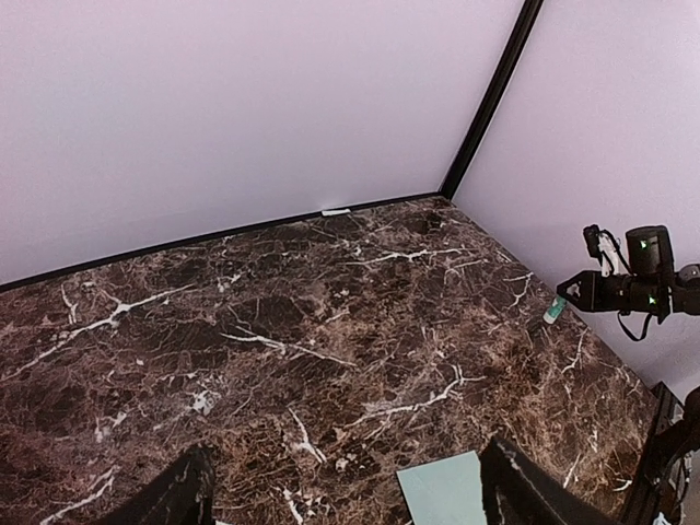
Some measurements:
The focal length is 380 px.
[request] Say which is nearer to the lens: the spot at (245, 140) or the spot at (648, 372).
[1] the spot at (648, 372)
[2] the spot at (245, 140)
[reply] 2
[request] Say which is nearer to the lens: the spot at (378, 370) or the spot at (53, 24).
[1] the spot at (53, 24)
[2] the spot at (378, 370)
[reply] 1
[request] Say which is nearer to the lens: the spot at (210, 163) or the spot at (305, 374).
[1] the spot at (210, 163)
[2] the spot at (305, 374)
[reply] 2
[request] What is the distance between the camera and the spot at (516, 256)?
[1] 481 millimetres
[2] 859 millimetres
[reply] 2
[request] Measure how far the spot at (648, 372) and the spot at (245, 140) are from each other.
[1] 921 millimetres
[2] 1706 millimetres
[3] 498 millimetres
[reply] 1
